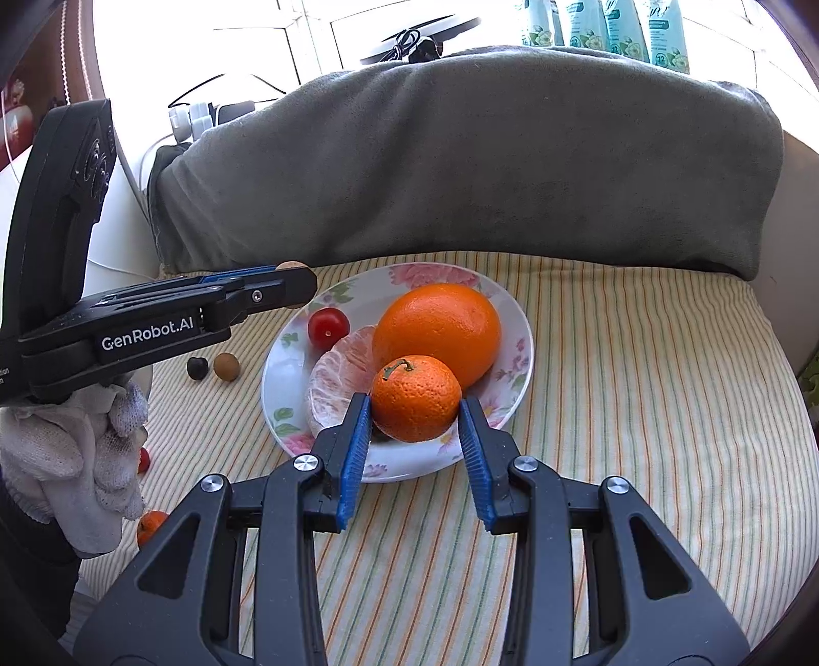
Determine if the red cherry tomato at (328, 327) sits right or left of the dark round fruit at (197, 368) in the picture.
right
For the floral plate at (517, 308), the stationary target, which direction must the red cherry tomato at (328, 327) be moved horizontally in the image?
right
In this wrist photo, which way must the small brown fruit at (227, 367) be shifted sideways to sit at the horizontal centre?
right
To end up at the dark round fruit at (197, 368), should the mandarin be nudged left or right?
left
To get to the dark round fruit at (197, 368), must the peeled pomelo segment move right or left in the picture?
left
